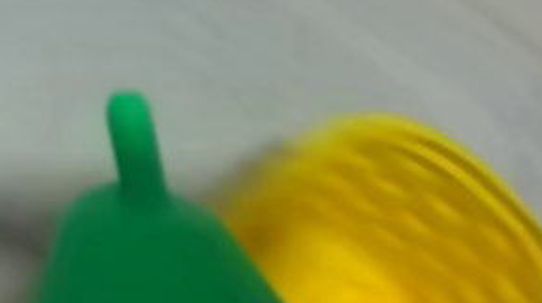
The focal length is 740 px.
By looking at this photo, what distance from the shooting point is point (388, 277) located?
0.34 m

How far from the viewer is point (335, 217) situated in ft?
1.09

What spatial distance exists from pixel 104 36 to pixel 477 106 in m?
0.21

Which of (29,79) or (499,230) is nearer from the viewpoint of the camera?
(499,230)

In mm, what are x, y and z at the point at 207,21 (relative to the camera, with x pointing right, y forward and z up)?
(-31, 364, 65)

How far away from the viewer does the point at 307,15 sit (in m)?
0.39

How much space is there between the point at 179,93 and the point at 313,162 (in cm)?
11.1

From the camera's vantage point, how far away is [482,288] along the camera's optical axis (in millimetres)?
309

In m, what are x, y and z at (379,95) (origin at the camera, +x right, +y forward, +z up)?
(0.057, 0.385, 0.030)

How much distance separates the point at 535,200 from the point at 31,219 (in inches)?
10.76

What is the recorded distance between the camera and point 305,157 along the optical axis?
24.4 cm

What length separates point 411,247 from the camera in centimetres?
32.4

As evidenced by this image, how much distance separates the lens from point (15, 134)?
0.32 metres

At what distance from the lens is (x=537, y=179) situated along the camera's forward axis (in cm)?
40.6

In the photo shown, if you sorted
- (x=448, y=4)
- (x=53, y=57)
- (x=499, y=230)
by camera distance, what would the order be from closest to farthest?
(x=499, y=230) → (x=53, y=57) → (x=448, y=4)

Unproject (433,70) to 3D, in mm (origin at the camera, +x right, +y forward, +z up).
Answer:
(91, 402, 46)

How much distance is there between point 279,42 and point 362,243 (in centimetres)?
11.1

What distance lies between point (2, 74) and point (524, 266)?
0.800ft

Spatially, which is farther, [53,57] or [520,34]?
[520,34]

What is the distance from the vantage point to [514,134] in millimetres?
409

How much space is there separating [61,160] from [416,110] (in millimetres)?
189

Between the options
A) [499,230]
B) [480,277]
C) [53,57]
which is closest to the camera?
[499,230]

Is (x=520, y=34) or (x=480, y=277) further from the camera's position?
(x=520, y=34)
